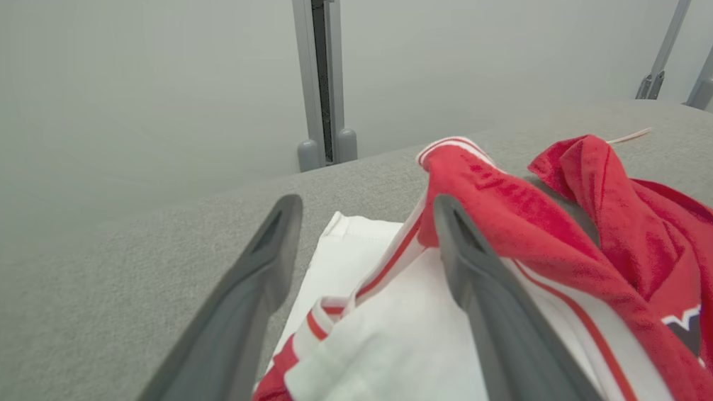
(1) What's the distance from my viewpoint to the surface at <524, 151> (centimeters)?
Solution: 33.9
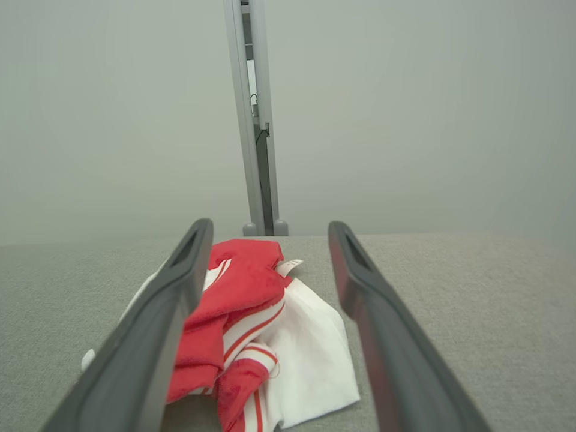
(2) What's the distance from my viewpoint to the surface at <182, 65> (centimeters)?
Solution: 64.7
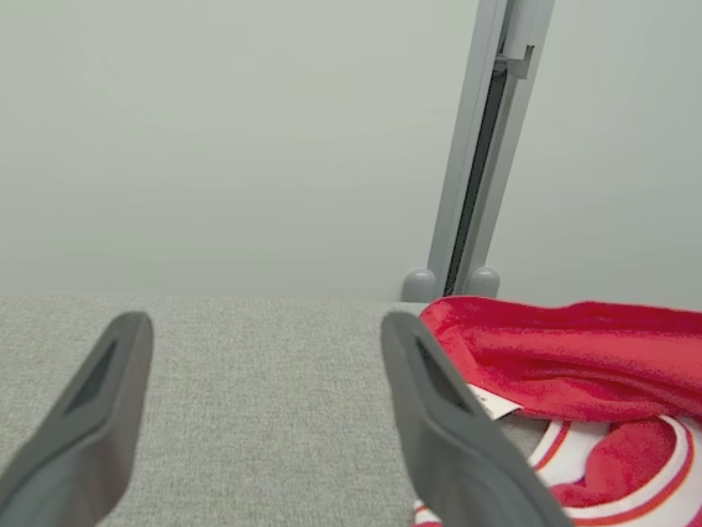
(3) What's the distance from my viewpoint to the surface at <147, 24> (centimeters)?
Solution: 58.4
